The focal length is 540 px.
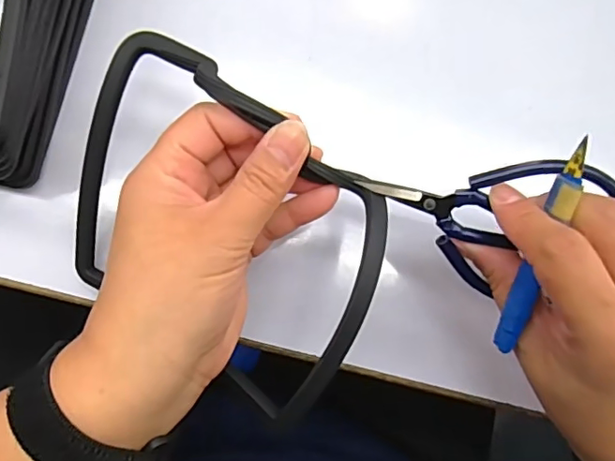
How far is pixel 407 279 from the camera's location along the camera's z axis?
335 millimetres

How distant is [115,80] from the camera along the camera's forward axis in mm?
248

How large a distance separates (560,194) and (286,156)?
0.114m

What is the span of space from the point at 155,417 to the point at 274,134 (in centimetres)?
12.5

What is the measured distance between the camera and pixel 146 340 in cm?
20.4

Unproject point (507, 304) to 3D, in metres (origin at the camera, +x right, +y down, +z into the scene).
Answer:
(0.092, 0.034, 0.254)

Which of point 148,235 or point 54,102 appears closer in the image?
point 148,235

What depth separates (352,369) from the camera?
323mm

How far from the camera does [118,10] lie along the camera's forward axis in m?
0.364

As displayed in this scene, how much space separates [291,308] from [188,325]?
123 mm

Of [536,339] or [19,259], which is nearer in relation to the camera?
[536,339]

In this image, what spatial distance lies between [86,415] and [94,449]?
0.016m

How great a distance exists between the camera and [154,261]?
8.12 inches

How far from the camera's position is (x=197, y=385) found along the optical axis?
22.8 centimetres

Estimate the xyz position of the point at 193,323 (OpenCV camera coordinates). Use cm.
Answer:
(-4.4, 3.6, 20.6)

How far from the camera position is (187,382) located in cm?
22.0

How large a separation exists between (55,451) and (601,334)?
20.9 centimetres

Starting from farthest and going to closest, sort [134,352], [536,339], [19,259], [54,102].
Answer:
[19,259] → [54,102] → [536,339] → [134,352]

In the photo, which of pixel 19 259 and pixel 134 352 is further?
pixel 19 259

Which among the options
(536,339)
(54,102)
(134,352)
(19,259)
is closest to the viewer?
(134,352)

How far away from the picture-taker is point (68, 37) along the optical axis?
0.996ft

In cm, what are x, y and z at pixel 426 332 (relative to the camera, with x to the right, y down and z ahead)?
(7.2, 6.2, 33.4)

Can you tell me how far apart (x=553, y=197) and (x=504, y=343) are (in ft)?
0.235
